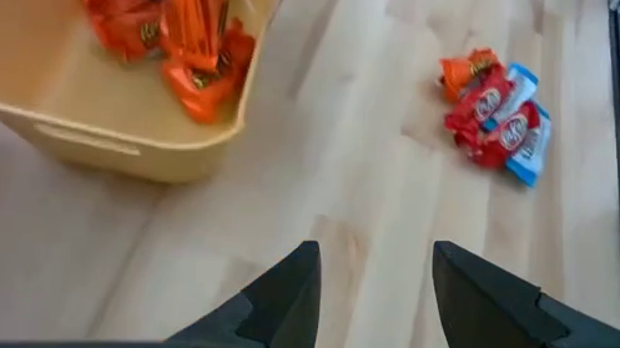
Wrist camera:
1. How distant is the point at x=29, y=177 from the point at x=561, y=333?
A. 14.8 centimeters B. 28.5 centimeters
B. 28.5 centimeters
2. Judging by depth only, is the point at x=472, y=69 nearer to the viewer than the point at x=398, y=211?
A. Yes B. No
B. No
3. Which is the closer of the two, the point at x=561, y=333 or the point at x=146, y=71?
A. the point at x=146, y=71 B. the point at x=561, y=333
B. the point at x=561, y=333
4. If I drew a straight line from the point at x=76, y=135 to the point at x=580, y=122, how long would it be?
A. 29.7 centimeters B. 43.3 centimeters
B. 43.3 centimeters
